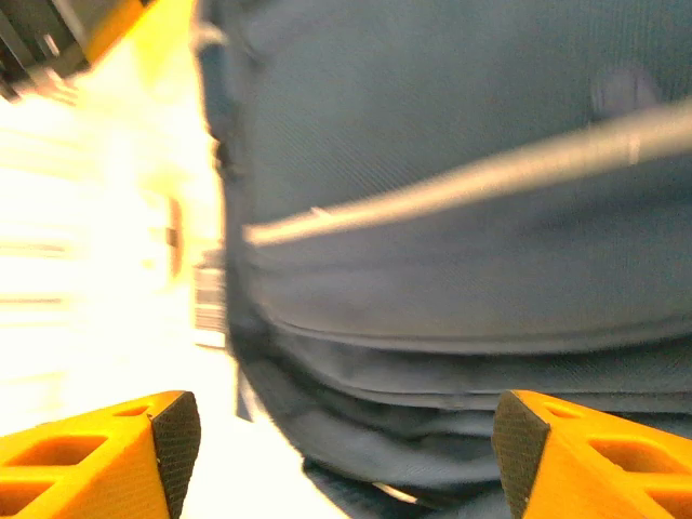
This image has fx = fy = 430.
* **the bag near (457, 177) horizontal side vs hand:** right
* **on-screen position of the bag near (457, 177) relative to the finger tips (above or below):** above
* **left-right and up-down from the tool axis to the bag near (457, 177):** right: 0.04 metres, up: 0.03 metres
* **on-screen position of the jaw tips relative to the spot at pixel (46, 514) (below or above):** above
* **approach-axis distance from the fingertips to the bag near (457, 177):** 0.08 metres
